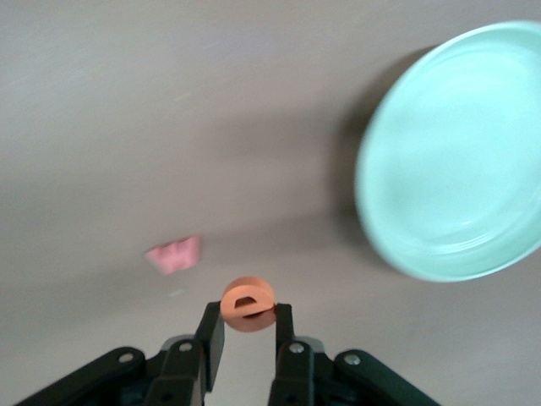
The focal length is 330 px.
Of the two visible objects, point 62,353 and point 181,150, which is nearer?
point 181,150

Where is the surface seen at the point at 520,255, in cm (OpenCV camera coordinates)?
(21.5, 4.5, 28.0)

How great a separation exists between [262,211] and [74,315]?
7.17 inches

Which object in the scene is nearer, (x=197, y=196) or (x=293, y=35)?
(x=293, y=35)

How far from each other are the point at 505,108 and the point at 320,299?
220 millimetres

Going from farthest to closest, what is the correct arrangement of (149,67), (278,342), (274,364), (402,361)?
(402,361), (274,364), (149,67), (278,342)

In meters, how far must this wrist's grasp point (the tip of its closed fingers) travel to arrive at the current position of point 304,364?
0.060

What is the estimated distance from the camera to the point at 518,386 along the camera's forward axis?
0.376 metres

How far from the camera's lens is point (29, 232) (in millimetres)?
246

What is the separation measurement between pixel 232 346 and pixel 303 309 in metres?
0.076

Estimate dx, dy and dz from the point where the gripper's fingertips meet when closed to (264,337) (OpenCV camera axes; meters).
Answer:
(0.003, 0.065, 0.143)

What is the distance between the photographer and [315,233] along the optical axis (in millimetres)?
277

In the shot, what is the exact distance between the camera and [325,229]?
0.910ft

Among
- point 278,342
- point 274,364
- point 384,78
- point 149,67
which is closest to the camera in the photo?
point 278,342

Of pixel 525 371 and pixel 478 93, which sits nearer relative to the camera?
pixel 478 93

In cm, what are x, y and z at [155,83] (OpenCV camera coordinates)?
(-8.0, -8.4, 22.5)

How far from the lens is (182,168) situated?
0.806 feet

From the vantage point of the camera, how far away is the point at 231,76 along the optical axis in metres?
0.229

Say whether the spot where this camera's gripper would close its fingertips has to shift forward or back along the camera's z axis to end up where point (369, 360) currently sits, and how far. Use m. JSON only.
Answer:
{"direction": "back", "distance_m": 0.055}

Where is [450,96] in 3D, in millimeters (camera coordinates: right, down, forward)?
(136, -83, 248)

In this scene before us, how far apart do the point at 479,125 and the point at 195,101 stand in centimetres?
22.3

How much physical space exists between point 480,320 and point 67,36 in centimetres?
43.4

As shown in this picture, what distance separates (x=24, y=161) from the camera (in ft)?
0.753

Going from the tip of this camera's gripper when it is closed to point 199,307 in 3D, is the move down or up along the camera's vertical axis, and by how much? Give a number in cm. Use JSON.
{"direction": "down", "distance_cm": 3.1}

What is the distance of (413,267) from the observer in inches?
10.83

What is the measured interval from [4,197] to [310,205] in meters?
0.228

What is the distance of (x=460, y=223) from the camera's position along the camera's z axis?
0.288 meters
